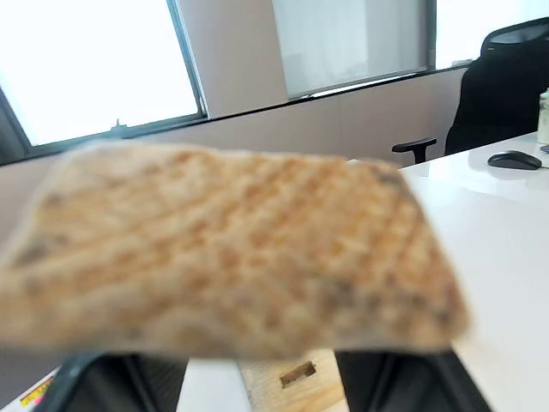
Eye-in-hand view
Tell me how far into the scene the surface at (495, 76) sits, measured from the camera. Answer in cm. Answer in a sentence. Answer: The estimated depth of the surface at (495, 76) from the camera is 123.7 centimeters.
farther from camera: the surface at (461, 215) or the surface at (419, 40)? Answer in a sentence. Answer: For the surface at (461, 215) versus the surface at (419, 40), the deeper object is the surface at (419, 40).
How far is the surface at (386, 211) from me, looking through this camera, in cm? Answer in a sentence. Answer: The surface at (386, 211) is at a depth of 6.2 centimeters.
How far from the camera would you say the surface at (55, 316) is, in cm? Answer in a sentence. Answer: The surface at (55, 316) sits 4.7 centimeters from the camera.
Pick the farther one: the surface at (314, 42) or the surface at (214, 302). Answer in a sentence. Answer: Ranking the surface at (314, 42) and the surface at (214, 302) by depth, the farther comes out as the surface at (314, 42).
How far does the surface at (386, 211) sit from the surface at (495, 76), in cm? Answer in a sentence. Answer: Taking depth into account, the surface at (495, 76) and the surface at (386, 211) are 172.8 centimeters apart.
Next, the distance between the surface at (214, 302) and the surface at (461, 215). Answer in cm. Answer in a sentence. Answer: The distance separating the surface at (214, 302) and the surface at (461, 215) is roughly 58.4 centimeters.
